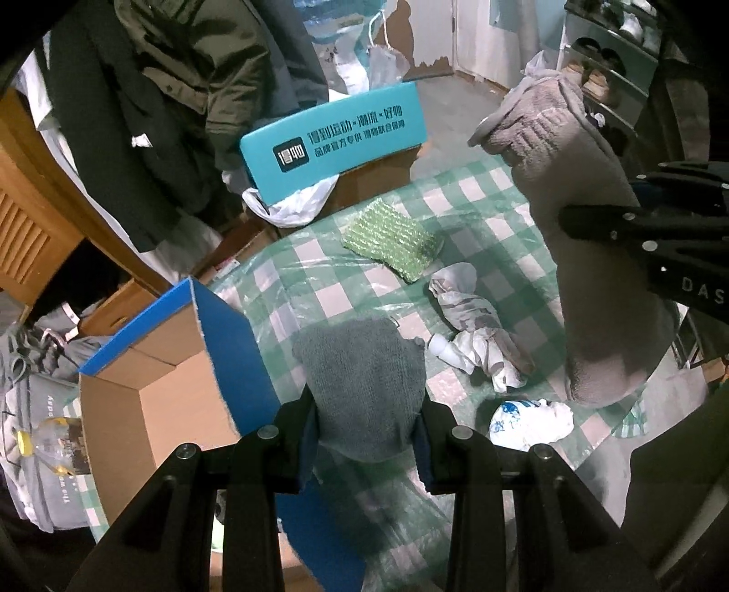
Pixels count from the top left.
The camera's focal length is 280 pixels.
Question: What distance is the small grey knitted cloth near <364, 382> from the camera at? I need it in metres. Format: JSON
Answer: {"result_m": 0.096}

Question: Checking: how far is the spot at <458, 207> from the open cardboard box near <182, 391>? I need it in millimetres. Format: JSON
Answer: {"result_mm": 432}

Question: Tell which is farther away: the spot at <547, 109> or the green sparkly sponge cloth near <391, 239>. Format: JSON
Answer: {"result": "green sparkly sponge cloth near <391, 239>"}

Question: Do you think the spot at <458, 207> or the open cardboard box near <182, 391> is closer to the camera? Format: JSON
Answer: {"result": "open cardboard box near <182, 391>"}

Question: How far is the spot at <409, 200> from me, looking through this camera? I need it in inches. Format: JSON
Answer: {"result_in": 13.5}

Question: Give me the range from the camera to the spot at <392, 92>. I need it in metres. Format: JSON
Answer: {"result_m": 0.398}

